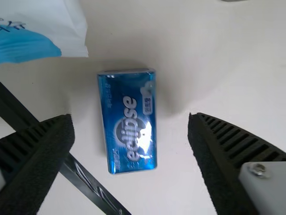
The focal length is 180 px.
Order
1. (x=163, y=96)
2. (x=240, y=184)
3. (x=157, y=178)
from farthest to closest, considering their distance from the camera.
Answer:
(x=157, y=178) > (x=163, y=96) > (x=240, y=184)

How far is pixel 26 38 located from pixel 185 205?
0.197m

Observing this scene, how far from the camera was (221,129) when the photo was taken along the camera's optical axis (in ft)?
0.309

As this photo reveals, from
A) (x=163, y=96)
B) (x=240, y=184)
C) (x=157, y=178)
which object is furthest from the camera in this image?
(x=157, y=178)

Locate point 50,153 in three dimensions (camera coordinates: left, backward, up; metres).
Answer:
(0.046, -0.087, -0.023)

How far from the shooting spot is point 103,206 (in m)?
0.169

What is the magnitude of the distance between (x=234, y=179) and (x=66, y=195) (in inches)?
5.94

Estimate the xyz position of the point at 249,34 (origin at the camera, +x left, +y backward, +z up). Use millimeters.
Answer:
(-86, -140, 59)

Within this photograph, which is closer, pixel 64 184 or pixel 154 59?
pixel 154 59

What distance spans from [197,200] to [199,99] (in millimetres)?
111

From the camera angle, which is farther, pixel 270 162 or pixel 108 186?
pixel 108 186

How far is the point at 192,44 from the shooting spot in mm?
136

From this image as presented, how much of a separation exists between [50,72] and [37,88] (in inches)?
0.60

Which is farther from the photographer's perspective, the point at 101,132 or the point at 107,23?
the point at 101,132

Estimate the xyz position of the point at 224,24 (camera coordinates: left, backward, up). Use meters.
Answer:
(-0.063, -0.135, 0.064)

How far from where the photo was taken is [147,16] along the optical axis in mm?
126

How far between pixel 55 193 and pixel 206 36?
186 millimetres

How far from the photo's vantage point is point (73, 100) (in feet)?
0.443

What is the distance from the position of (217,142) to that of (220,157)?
0.011 meters

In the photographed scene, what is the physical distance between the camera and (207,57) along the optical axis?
0.461ft

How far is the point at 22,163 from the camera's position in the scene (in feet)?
0.228

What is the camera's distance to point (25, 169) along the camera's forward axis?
6.8 centimetres

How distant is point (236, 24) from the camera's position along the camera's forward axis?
136mm
